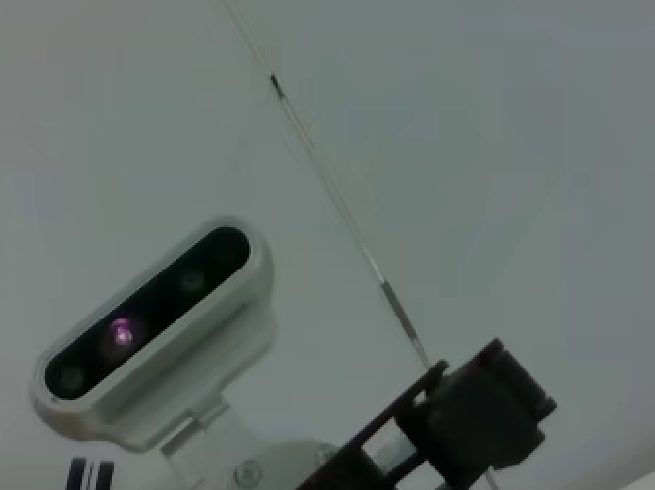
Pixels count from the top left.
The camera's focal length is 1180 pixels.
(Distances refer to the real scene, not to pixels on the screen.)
Input: How far are pixel [26, 255] and pixel [371, 140] from each other?
Output: About 23.2 cm
Input: I need the actual distance from pixel [608, 363] to pixel [334, 48], not the on-screen one.
Output: About 28.2 cm
Input: What is the direct line distance between pixel [477, 259] and pixel [489, 300]?
Output: About 2.9 cm
Input: Tell me the distance from the viewpoint to pixel [334, 48].
Output: About 75.1 cm
Input: Find the distance between pixel [489, 300] and the camera.
Output: About 79.0 cm
